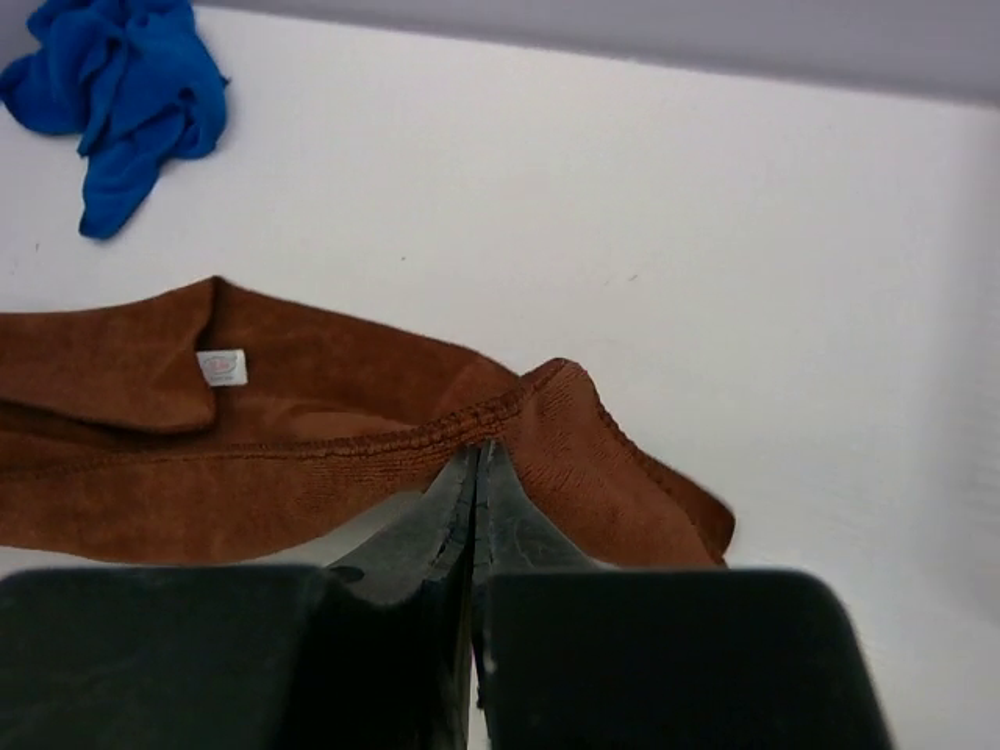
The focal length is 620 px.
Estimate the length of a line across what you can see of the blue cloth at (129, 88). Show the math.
Actual span ≈ 16.4 cm
Edge pixels: (53, 134), (202, 45)
Span in the image = √((202 − 53)² + (134 − 45)²) = 174 px
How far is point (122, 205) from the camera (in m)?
0.513
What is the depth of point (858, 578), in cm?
32.8
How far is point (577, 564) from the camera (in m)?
0.078
